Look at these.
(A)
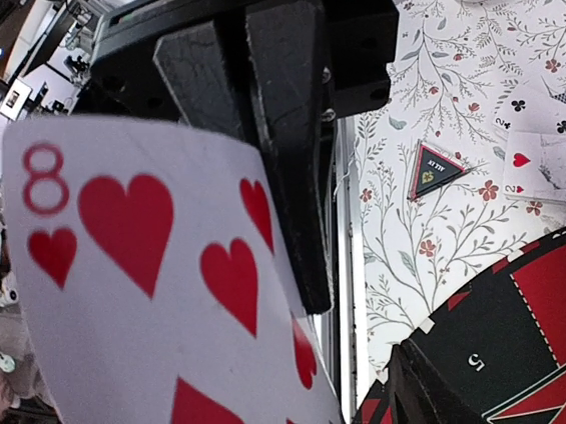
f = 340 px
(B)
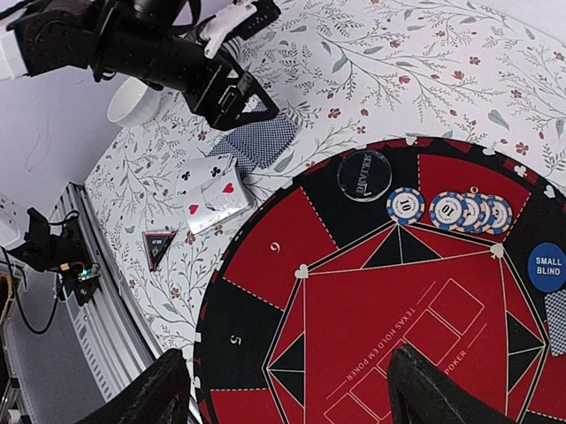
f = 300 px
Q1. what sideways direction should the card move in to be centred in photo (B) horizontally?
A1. right

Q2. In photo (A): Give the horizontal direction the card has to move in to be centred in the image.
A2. left

